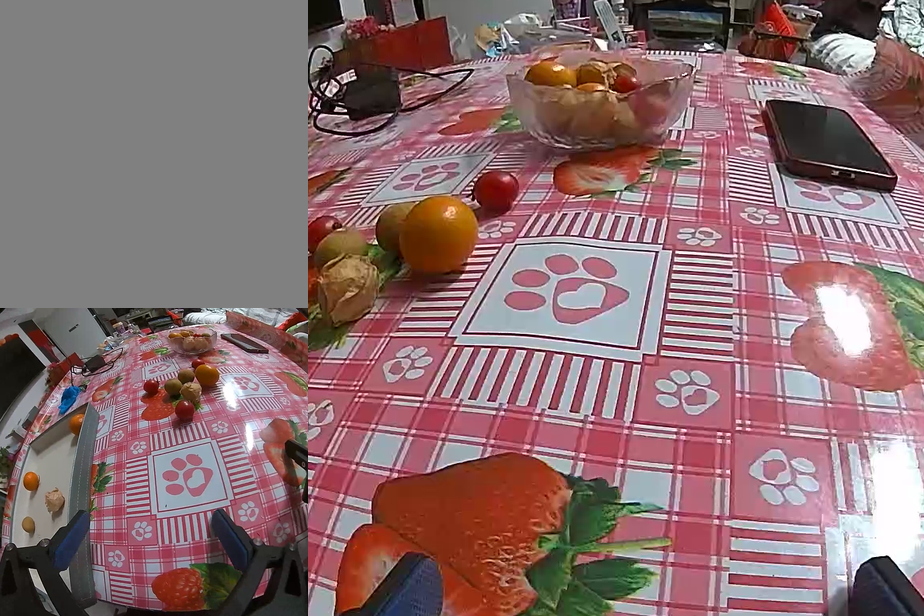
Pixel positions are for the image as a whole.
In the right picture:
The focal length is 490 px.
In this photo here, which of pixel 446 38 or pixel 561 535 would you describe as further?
pixel 446 38

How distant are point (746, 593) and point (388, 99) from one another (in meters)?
0.590

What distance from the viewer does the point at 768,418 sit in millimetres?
136

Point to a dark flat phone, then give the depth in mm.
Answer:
(828,139), 309 mm

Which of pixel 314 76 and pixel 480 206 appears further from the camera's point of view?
pixel 314 76

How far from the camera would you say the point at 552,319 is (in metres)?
0.174

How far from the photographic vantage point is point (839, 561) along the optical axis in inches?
3.93

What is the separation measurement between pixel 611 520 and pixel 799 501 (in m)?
0.050

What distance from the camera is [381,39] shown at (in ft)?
6.551

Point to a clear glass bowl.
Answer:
(599, 103)

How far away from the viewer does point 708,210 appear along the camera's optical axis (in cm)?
23.8

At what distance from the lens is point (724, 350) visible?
0.160 m

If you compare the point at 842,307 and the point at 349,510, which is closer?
the point at 349,510

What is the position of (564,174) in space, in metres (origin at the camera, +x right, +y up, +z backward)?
(-0.030, 0.078, -0.278)

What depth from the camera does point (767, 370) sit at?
152 millimetres

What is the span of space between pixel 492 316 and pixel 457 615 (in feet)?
0.355

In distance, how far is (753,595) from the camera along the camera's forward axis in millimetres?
96

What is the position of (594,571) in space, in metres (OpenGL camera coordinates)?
(-0.005, -0.061, -0.102)

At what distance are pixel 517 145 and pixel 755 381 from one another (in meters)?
0.256
